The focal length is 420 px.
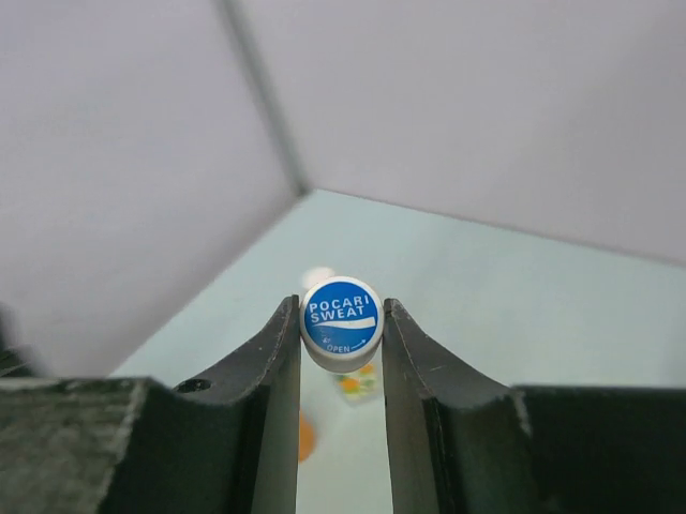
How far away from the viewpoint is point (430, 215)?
0.884 metres

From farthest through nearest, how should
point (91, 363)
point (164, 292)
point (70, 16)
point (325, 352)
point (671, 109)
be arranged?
point (164, 292) > point (91, 363) > point (70, 16) > point (671, 109) > point (325, 352)

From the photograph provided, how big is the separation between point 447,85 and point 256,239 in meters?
0.602

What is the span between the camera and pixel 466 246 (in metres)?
0.786

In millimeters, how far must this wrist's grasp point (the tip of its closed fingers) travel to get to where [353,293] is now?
12

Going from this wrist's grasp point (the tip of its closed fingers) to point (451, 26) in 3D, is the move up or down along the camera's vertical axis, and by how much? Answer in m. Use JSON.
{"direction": "up", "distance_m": 0.360}

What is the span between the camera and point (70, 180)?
0.719 m

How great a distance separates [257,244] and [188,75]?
0.381m

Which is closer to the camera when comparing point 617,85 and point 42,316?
point 617,85

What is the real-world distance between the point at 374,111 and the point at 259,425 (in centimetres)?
80.9

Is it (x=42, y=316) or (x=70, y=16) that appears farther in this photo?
(x=42, y=316)

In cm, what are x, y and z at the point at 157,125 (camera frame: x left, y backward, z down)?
(37.0, -80.7, -26.1)

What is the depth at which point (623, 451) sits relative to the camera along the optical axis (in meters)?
0.031

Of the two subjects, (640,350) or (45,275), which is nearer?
(640,350)

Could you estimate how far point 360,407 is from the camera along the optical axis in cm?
60.6

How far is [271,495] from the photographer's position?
0.261 feet

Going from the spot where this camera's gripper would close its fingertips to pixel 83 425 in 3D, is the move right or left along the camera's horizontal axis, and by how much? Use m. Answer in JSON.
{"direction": "left", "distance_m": 0.019}

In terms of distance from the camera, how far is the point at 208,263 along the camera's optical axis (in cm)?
98.0

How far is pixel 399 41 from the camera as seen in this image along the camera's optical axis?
67.8 cm

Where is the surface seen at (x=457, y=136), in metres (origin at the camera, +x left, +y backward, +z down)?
(-0.191, -0.731, -0.216)

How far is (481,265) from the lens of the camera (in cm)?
74.1

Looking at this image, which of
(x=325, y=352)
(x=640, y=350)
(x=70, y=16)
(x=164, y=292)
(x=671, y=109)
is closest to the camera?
(x=325, y=352)

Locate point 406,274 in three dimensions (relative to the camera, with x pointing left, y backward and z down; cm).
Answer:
(-10.9, -77.7, 2.7)

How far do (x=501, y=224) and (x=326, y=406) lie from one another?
46.7 cm

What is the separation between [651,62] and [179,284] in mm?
906

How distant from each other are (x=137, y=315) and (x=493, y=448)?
955 mm

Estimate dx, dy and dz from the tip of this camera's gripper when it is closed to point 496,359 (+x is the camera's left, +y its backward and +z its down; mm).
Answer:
(-216, -452, 126)
